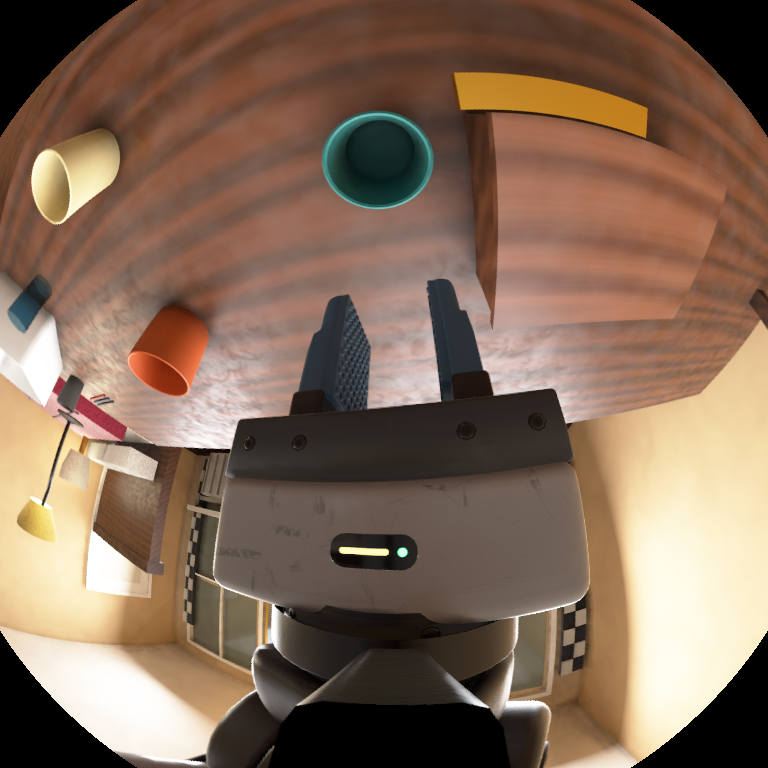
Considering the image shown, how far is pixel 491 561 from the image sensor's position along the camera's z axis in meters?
0.04

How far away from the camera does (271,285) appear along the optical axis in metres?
0.27

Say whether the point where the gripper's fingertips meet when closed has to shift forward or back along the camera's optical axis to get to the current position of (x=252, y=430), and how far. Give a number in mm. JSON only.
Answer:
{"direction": "back", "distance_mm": 51}

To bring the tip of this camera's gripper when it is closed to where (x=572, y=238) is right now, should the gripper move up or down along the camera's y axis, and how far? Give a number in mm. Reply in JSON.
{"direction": "up", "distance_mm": 66}

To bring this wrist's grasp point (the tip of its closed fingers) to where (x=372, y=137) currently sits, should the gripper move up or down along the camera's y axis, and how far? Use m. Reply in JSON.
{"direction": "up", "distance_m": 0.149}

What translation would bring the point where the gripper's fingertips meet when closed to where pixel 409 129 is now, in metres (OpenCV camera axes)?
(0.011, -0.131, -0.005)

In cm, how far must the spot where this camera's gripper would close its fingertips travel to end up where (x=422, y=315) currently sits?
19.2

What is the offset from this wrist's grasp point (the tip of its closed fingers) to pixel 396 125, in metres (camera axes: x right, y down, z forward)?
(0.003, -0.155, 0.009)

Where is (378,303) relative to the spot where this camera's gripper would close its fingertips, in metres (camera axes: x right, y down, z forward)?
(-0.012, -0.058, 0.169)

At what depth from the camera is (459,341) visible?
0.09 m

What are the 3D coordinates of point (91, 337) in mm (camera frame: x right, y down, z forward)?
(-571, -91, 312)

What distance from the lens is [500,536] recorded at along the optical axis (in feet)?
0.15

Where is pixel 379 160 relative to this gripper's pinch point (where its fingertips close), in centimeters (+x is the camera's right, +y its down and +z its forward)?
(-0.9, -13.8, 3.3)

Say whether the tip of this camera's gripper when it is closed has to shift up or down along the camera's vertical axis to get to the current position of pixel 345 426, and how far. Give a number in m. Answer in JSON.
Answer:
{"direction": "down", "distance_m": 0.042}

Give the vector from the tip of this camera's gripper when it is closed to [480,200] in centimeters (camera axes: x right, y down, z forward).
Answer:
(6.8, -10.9, 4.2)

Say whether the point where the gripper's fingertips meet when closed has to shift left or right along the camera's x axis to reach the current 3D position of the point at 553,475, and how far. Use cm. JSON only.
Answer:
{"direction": "right", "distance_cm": 3.2}

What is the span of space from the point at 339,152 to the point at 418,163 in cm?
5.5

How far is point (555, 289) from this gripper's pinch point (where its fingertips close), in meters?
0.14

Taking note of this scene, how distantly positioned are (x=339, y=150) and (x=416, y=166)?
55mm

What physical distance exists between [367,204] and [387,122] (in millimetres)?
76
